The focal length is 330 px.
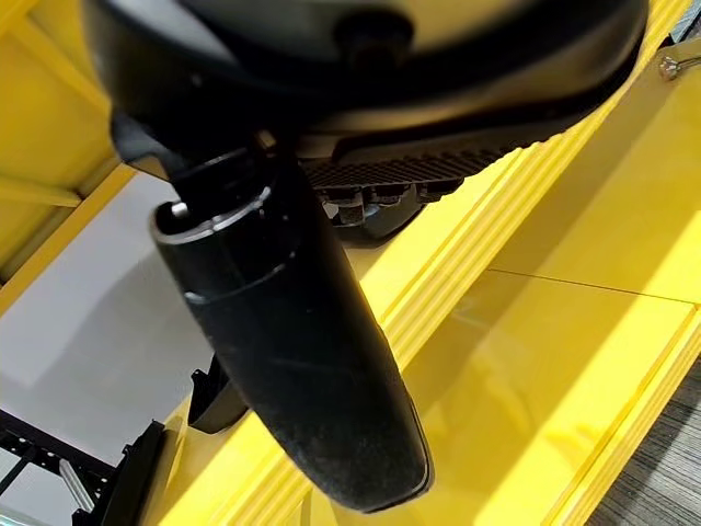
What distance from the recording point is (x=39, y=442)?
641 mm

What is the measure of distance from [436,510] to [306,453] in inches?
20.50

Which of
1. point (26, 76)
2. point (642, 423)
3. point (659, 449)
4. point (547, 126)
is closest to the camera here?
point (547, 126)

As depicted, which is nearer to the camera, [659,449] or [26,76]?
[26,76]

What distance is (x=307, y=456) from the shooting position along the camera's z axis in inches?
2.68

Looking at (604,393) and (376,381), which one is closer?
(376,381)

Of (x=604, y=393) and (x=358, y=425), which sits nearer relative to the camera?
(x=358, y=425)

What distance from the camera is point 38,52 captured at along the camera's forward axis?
0.29 m

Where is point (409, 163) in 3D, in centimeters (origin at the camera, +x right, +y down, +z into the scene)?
(1.2, -2.2, 6.8)

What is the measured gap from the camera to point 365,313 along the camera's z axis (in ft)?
0.22

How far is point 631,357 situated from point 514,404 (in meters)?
0.16

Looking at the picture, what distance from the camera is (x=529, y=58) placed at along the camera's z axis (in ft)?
0.15

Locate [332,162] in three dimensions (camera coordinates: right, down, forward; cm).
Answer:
(-0.3, -2.1, 6.4)

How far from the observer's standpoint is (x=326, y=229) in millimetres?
63

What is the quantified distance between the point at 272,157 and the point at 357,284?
0.097ft

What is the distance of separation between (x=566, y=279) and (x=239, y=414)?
56.2 cm

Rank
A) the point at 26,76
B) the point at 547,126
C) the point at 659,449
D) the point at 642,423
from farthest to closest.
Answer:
the point at 659,449 > the point at 642,423 > the point at 26,76 > the point at 547,126

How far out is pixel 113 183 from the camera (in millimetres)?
561

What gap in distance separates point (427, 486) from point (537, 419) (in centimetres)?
46.8

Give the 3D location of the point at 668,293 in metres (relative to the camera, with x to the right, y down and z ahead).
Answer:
(0.439, 0.031, 0.454)

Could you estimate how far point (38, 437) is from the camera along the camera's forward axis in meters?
0.64

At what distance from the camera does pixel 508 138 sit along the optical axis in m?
0.06

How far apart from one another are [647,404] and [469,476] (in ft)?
0.79
